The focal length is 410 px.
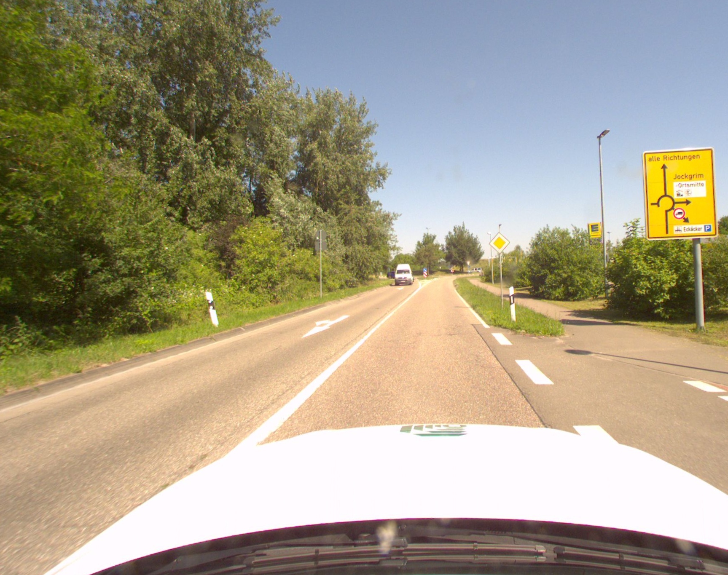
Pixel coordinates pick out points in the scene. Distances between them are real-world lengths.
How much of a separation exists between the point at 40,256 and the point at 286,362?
270 inches

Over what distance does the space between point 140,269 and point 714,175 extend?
1463cm

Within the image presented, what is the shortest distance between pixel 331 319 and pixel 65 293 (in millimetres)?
6933

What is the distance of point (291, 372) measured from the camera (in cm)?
662

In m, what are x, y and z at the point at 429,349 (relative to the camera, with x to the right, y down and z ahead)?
(1.31, 1.17, 7.88)

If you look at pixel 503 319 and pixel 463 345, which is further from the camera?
pixel 503 319

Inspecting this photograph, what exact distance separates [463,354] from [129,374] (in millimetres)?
5493

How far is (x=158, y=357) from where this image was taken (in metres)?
8.24

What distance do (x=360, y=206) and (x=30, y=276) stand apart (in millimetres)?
38746

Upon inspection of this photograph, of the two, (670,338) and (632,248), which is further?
(632,248)

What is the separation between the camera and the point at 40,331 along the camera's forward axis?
10466 millimetres

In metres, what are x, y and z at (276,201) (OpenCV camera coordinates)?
(-6.10, -6.25, 30.91)

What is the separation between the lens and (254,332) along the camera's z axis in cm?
1152

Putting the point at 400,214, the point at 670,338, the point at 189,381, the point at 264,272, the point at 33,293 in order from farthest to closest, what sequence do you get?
the point at 400,214
the point at 264,272
the point at 33,293
the point at 670,338
the point at 189,381

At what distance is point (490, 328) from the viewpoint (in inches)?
399

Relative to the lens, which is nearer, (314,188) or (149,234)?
(149,234)

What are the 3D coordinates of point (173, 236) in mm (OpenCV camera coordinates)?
(-5101, -1396, 12177)

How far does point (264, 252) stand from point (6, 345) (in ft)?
41.9

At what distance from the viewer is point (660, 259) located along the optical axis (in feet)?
35.7

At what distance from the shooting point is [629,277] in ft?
37.4

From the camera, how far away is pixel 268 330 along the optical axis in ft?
39.2

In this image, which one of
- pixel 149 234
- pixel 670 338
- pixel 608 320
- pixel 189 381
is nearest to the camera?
pixel 189 381

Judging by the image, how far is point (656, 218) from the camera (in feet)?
29.9
